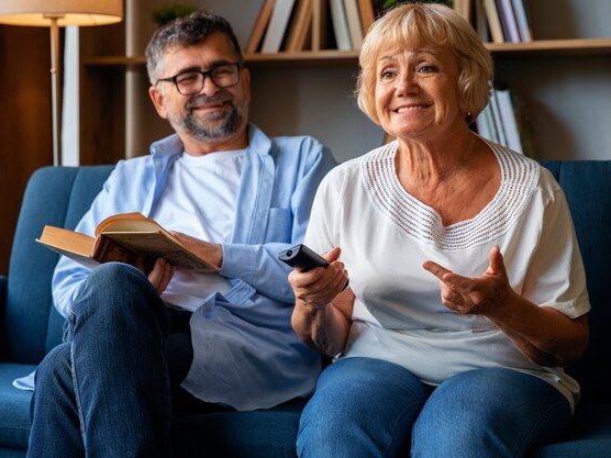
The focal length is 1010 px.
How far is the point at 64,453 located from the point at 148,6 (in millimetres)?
2093

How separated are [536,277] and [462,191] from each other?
206 mm

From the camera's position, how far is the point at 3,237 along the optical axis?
3.28m

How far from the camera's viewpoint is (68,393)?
68.0 inches

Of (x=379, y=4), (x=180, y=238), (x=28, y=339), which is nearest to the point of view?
(x=180, y=238)

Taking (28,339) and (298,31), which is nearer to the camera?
(28,339)

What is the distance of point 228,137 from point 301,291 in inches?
27.9

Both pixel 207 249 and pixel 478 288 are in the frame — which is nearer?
pixel 478 288

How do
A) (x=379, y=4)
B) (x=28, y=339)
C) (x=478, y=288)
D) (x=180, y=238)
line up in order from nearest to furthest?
1. (x=478, y=288)
2. (x=180, y=238)
3. (x=28, y=339)
4. (x=379, y=4)

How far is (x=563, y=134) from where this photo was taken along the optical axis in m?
3.11

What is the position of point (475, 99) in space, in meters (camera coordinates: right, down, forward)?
(0.30, -0.23, 1.81)

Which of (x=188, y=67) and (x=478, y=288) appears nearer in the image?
(x=478, y=288)

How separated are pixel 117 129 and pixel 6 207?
459 millimetres

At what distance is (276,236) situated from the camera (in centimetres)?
216

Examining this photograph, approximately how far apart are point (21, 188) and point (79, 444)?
1.75 metres

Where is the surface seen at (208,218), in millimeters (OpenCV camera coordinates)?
(-213, -24, 2212)

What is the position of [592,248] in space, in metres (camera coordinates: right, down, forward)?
(0.59, 0.04, 2.06)

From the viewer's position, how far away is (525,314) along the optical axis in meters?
1.60

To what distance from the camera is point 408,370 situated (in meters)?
1.76

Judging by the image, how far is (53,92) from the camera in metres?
3.10

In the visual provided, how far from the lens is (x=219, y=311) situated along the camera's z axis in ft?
6.68

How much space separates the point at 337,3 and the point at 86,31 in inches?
32.4

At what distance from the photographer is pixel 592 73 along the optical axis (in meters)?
3.08
